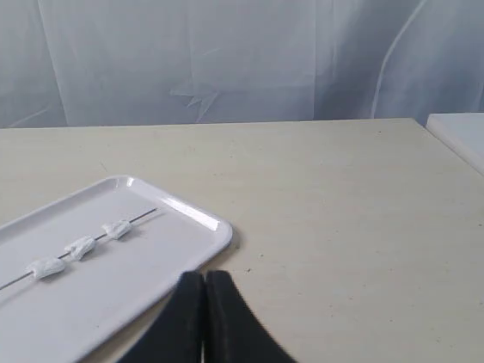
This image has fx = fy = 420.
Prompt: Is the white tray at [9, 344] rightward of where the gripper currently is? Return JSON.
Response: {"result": false}

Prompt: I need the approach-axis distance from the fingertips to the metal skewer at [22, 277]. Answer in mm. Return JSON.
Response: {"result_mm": 235}

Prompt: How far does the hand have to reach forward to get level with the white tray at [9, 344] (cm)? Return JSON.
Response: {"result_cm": 16.4}

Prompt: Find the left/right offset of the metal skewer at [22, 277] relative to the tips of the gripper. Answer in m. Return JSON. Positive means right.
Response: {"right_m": -0.164}

